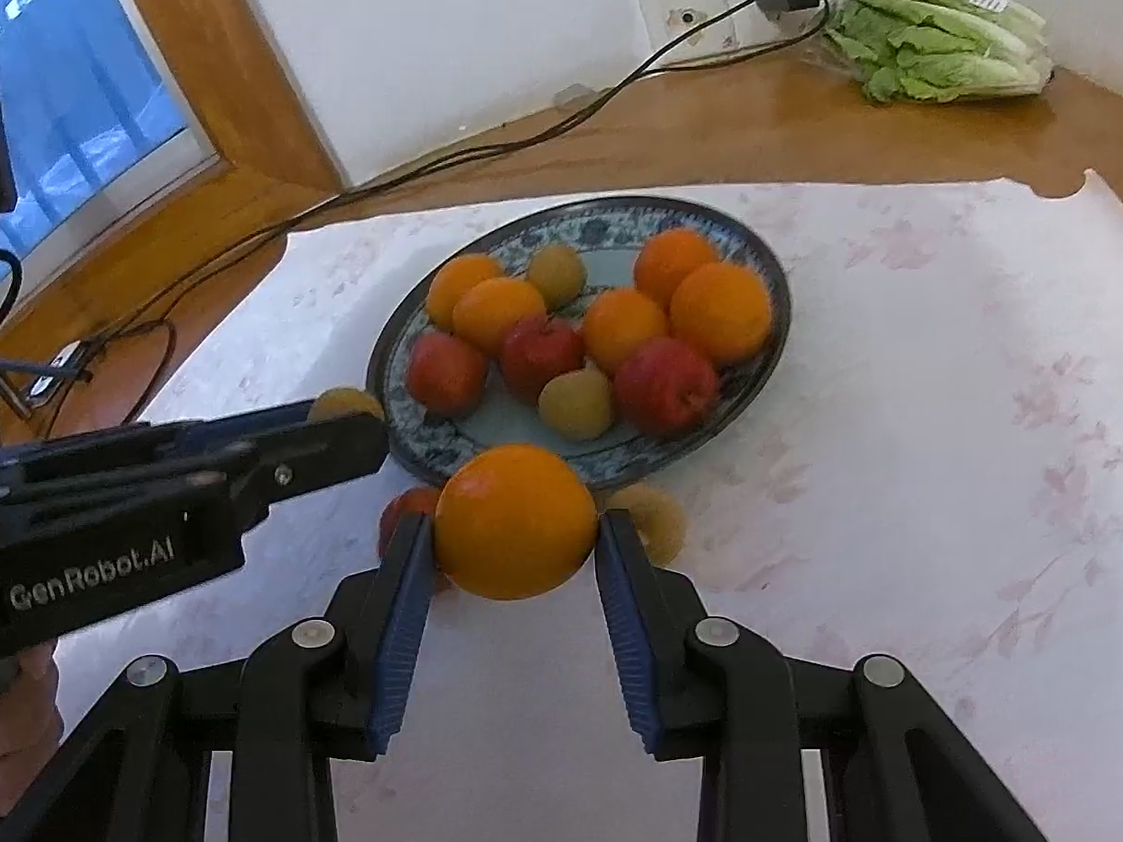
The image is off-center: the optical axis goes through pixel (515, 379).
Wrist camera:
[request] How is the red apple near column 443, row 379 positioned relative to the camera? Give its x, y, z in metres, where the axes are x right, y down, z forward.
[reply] (-0.028, 0.000, 0.206)
